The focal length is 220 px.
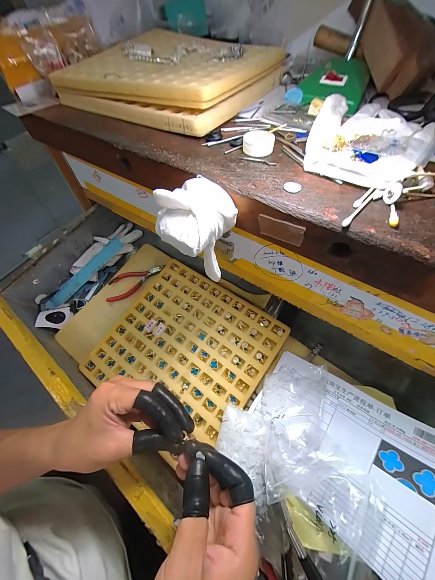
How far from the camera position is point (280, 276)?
27.0cm

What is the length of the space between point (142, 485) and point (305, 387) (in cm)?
23.6

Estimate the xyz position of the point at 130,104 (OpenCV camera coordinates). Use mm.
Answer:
(-111, -237, 277)

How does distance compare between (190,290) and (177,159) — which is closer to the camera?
(177,159)

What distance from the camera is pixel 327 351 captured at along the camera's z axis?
0.356m

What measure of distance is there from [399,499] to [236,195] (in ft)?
1.135

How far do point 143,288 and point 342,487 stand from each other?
409mm

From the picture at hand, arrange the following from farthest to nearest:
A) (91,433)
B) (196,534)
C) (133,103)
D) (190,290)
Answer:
1. (190,290)
2. (133,103)
3. (91,433)
4. (196,534)

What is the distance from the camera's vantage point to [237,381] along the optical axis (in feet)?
1.078

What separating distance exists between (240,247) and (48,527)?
414 millimetres

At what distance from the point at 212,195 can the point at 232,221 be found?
0.097ft

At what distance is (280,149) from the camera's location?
0.773 feet

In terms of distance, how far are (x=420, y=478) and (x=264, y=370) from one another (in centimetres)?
18.7

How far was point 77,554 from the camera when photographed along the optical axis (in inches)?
10.00

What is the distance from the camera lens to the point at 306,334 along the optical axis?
0.371 meters

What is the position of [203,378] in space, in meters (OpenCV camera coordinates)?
(-0.021, 0.138, 0.339)

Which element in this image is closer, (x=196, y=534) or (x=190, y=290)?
(x=196, y=534)

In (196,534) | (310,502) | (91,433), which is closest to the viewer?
(196,534)

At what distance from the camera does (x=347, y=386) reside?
0.963 ft

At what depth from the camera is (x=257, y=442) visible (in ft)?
0.919

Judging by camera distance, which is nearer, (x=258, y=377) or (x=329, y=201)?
(x=329, y=201)

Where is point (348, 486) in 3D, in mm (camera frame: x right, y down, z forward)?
(146, 219, 242)

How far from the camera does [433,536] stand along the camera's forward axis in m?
0.195
